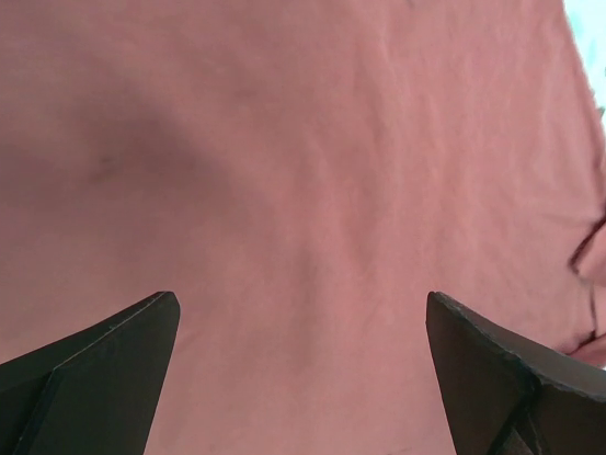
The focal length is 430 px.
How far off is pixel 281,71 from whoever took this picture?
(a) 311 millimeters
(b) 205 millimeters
b
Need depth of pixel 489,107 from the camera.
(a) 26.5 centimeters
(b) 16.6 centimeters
a
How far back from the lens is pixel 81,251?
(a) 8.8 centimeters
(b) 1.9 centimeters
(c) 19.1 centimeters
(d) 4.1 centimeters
c
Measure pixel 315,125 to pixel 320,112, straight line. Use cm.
0.7 centimeters.
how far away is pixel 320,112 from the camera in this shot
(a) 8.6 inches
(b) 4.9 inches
a
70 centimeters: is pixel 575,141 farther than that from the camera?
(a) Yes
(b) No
b
